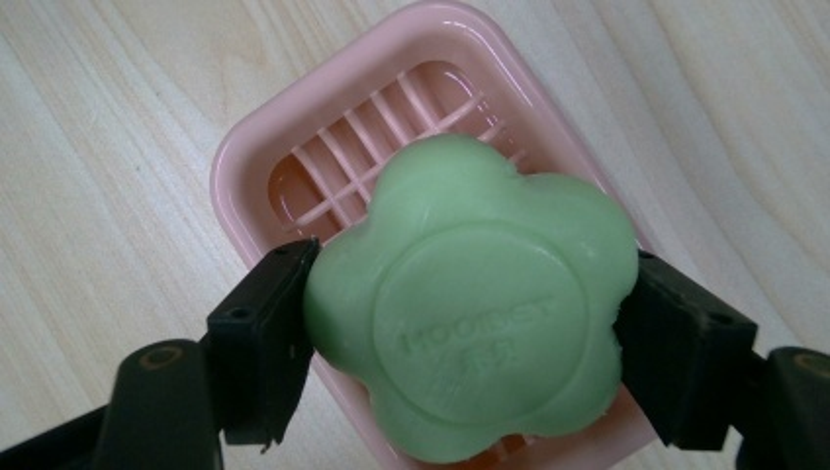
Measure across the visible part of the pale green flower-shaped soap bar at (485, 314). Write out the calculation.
True span ≈ 5.8 cm
Opposite edges: (324, 250), (619, 367)
Span in pixels = sqrt((619 - 324)^2 + (367 - 250)^2) = 317 px
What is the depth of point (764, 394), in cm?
6.0
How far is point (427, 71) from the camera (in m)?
0.111
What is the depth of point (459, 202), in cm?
6.8
